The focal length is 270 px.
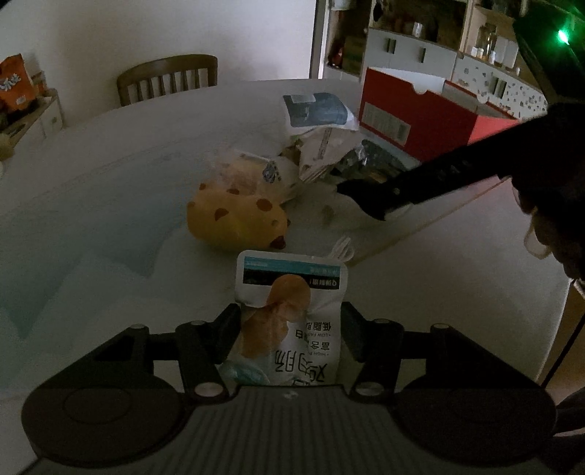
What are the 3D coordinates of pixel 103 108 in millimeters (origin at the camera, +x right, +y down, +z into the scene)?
(-832, -588, 889)

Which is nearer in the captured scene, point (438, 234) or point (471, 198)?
point (438, 234)

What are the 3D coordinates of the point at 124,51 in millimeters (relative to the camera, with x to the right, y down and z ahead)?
(-698, -796, 771)

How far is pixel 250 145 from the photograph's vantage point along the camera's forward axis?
0.35m

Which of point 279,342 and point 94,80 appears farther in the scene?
point 94,80

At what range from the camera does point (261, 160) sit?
0.739 ft

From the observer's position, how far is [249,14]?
3.021 ft

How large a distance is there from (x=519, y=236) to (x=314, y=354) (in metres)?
0.33

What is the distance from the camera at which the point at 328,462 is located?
37mm

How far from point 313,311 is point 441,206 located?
237 mm

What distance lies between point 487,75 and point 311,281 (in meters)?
2.23

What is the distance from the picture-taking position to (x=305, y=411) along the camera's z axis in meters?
0.05

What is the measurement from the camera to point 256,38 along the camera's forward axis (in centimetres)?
102.9

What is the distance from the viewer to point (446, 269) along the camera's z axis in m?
0.22

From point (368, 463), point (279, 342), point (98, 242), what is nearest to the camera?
point (368, 463)

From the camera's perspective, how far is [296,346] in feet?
0.42

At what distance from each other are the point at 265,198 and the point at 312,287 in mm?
83

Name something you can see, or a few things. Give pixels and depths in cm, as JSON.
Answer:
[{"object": "pale round desk", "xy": [91, 205], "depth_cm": 24.6}, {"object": "brown wooden chair", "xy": [168, 79], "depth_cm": 96.1}, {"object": "white-and-blue carton", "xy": [316, 110], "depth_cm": 32.3}]
